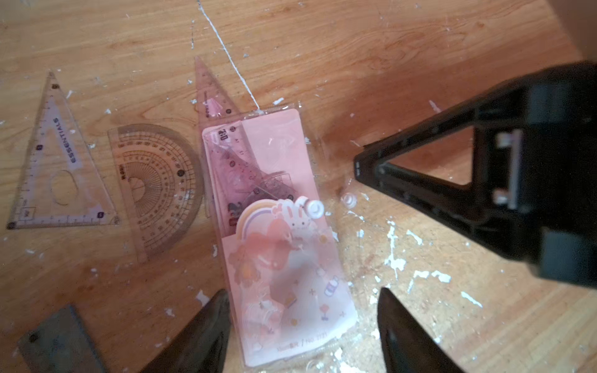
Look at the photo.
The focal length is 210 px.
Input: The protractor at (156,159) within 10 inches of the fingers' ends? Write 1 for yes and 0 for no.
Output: 1
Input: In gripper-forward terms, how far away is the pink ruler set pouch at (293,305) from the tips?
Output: 2.9 centimeters
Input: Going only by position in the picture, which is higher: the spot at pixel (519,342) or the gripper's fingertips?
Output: the gripper's fingertips
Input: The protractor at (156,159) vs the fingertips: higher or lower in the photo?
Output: higher
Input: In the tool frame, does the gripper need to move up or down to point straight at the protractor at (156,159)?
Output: up
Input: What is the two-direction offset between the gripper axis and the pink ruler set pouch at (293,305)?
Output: left: 0.6 centimeters / down: 4.7 centimeters
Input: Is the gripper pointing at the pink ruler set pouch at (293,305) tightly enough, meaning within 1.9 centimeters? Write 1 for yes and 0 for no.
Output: 0
